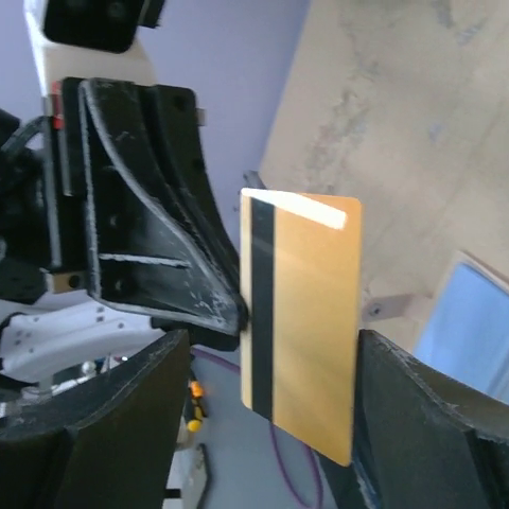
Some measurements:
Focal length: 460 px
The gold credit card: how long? 85 millimetres
